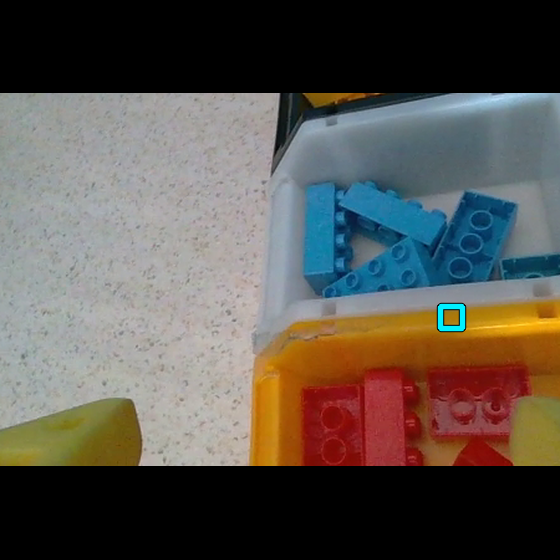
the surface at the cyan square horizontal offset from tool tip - Right: 5.3 centimeters
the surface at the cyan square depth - 20.0 centimeters
